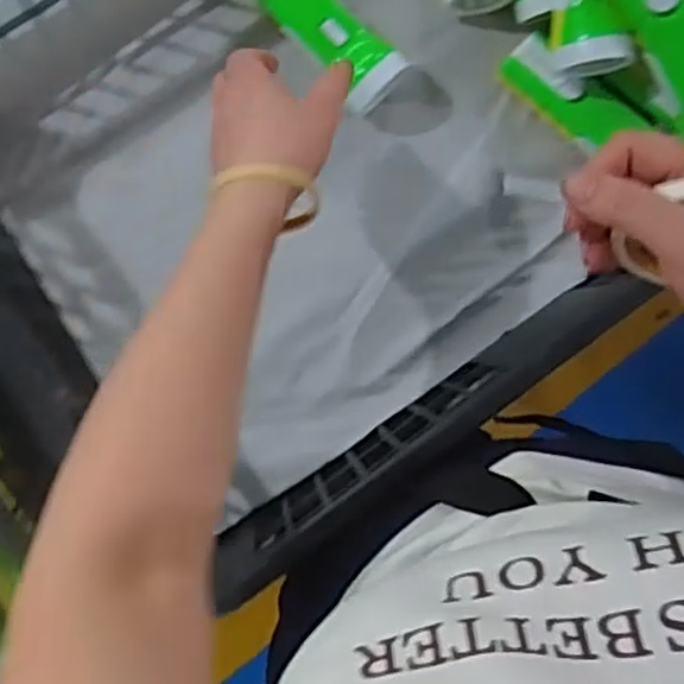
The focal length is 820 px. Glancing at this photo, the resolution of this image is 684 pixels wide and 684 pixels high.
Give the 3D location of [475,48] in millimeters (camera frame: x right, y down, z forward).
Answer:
(104, -229, 632)

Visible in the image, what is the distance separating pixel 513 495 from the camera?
411mm

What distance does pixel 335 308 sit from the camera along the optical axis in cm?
62.4

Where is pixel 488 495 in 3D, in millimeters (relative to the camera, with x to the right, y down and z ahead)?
(72, 75, 421)

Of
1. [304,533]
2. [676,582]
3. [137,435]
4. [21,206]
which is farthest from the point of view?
[21,206]

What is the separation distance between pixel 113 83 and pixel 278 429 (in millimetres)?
290

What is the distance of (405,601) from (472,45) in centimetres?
49.9

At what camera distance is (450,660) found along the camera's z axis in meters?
0.22

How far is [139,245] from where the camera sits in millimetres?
607

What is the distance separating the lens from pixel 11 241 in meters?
0.59

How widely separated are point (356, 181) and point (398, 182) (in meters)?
0.03

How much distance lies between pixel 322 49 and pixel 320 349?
222 mm

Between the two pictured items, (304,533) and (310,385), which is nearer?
(304,533)

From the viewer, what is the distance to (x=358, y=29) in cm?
58.2

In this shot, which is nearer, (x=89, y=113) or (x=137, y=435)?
(x=137, y=435)

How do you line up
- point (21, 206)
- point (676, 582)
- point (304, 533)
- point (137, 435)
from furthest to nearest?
1. point (21, 206)
2. point (304, 533)
3. point (137, 435)
4. point (676, 582)

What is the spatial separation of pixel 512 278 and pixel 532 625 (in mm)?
440

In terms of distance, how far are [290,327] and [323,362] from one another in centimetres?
3.7

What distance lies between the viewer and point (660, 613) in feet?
0.73

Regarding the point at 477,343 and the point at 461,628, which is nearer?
the point at 461,628

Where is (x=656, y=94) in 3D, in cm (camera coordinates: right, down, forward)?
(23.1, -18.3, 60.7)

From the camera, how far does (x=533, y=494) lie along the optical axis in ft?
1.33

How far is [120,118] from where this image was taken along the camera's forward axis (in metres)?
0.61
